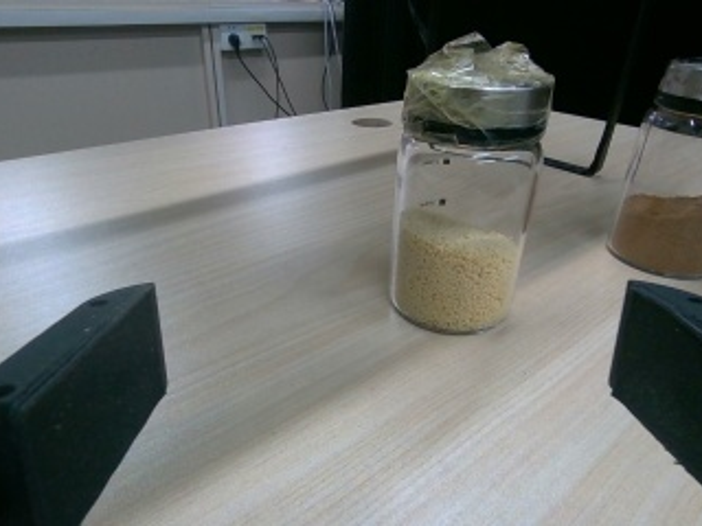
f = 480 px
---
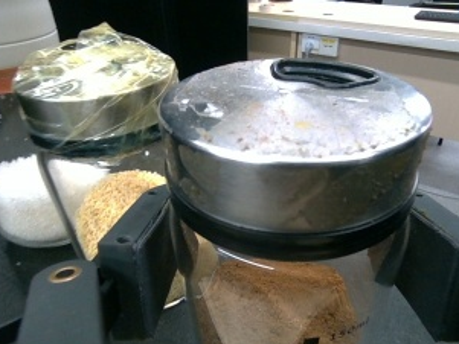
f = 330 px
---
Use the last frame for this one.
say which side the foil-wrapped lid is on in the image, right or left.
left
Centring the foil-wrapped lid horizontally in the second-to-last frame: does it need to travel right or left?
left
